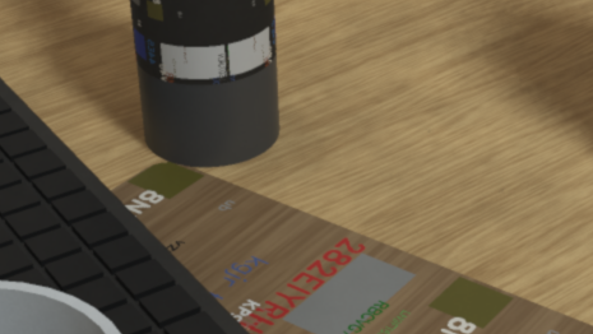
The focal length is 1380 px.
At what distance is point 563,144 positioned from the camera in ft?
1.98

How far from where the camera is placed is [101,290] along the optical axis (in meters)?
0.49

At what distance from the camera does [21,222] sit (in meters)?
0.53

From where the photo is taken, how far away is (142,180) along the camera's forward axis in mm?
588

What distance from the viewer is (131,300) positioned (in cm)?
49.4

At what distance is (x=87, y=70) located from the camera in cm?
67.5

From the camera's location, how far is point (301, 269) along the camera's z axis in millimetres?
530
